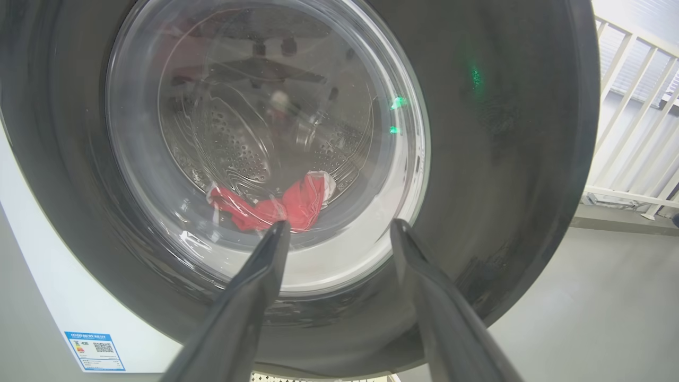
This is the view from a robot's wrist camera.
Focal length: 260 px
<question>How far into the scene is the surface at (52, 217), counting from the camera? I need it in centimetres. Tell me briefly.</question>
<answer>Relative to the camera, the surface at (52, 217) sits at a depth of 24 centimetres.</answer>
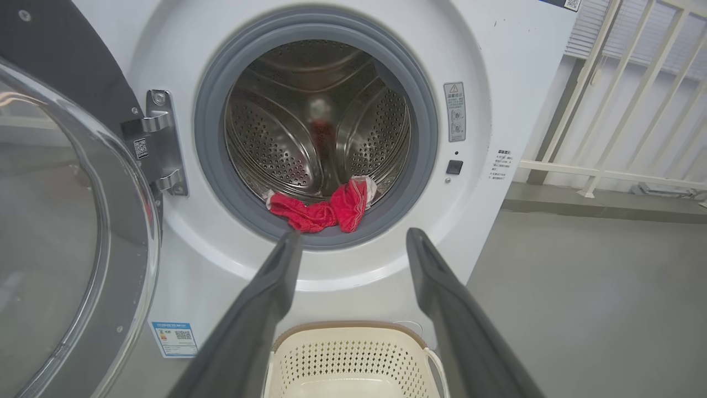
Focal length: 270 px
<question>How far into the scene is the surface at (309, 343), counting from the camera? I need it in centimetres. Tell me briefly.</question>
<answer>Relative to the camera, the surface at (309, 343) sits at a depth of 49 centimetres.</answer>
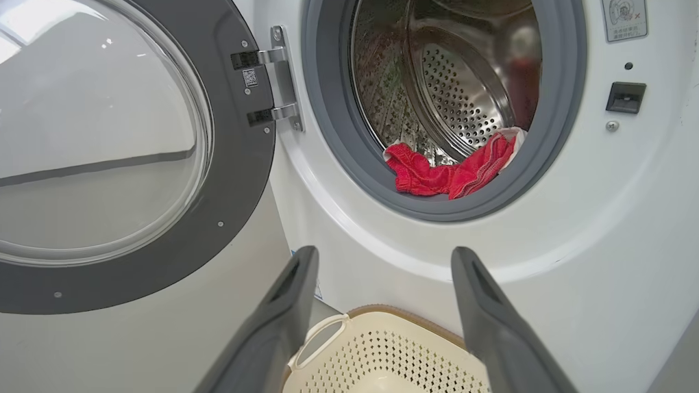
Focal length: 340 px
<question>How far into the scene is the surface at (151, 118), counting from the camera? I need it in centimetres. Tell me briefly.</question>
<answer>Relative to the camera, the surface at (151, 118) sits at a depth of 39 centimetres.</answer>
